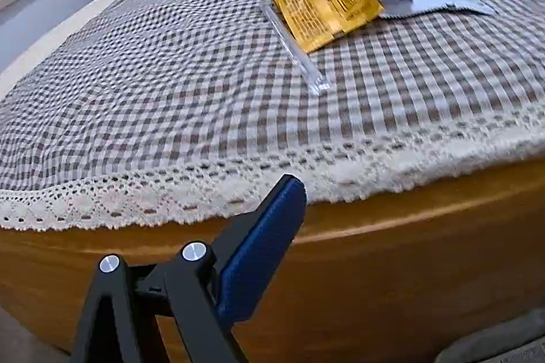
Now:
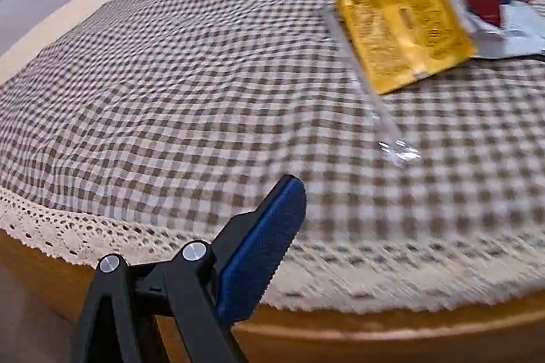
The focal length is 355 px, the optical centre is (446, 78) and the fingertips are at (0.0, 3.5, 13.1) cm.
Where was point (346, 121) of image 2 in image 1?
[278, 73]
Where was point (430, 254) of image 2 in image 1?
[342, 152]
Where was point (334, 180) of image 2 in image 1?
[267, 109]
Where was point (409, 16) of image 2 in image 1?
out of view
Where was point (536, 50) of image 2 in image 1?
[440, 5]
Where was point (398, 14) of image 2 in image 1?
out of view
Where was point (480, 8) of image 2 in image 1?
out of view
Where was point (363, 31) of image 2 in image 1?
[291, 8]
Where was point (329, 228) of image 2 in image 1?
[262, 142]
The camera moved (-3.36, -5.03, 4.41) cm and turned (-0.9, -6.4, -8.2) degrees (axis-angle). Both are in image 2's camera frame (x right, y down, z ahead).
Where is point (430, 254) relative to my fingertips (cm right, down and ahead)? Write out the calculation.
Match in image 1: (342, 152)
Lens distortion: too large to triangulate
Estimated depth ≈ 14.8 cm
Right of the camera ≈ -0.7 cm
Down from the camera ≈ 8.0 cm
From the fingertips = (right, down, depth) - fingertips = (-0.7, 8.0, 14.8) - (0.0, 3.5, 13.1) = (-0.7, 4.5, 1.7) cm
Between the fingers? no
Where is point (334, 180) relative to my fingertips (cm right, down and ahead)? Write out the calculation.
Match in image 1: (267, 109)
Lens distortion: large, but it has little effect on this depth
Corrected for the turn = (267, 109) rotated by (0.9, 6.4, 8.2) degrees = (312, 80)
Shift in y = 80 - 180 = -100 px
Pixels from centre = 80 - 78 = 2 px
Depth = (focal length × move down - pixels from centre × move ahead) / shift = (355 × (-5.03) - 2 × 4.41) / (-100) = (-1785.65 - 8.82) / (-100) = -1794.47 / (-100) = 17.9 cm
Right of the camera ≈ -6.1 cm
Down from the camera ≈ 5.5 cm
From the fingertips = (right, down, depth) - fingertips = (-6.1, 5.5, 17.9) - (0.0, 3.5, 13.1) = (-6.1, 2.0, 4.8) cm
Between the fingers? no
